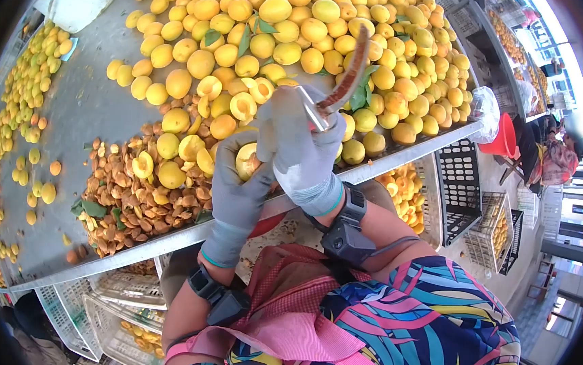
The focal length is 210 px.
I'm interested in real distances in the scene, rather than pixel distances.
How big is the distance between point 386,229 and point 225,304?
0.742ft

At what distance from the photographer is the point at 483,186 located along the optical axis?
1.085 metres

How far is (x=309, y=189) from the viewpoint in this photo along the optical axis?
0.196 metres

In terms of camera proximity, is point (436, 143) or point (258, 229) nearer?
point (436, 143)

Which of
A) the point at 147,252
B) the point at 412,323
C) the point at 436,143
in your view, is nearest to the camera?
the point at 412,323

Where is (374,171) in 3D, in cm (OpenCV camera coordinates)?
(14.1, -1.9, 33.5)

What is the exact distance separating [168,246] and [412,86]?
511mm

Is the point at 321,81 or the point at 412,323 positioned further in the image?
the point at 321,81

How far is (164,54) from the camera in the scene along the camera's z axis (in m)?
0.273

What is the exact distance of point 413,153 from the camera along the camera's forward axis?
351mm

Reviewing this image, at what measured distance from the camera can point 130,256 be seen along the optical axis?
0.857 feet

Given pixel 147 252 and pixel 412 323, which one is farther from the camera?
pixel 147 252

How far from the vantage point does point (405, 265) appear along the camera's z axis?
228 millimetres

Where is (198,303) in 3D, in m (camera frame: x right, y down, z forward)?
(-0.123, 0.159, 0.222)

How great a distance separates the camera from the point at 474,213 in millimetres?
688

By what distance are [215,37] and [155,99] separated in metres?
0.151

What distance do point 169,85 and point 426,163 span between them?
0.752 meters

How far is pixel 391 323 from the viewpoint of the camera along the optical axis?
6.59 inches

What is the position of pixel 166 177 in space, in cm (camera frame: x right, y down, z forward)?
(-19.5, -0.8, 28.6)

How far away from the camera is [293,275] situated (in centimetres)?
39.2

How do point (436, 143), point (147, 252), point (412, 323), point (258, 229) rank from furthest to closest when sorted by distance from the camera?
point (258, 229) → point (436, 143) → point (147, 252) → point (412, 323)

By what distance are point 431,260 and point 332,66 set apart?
354 millimetres

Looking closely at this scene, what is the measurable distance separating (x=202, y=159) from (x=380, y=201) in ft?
0.953
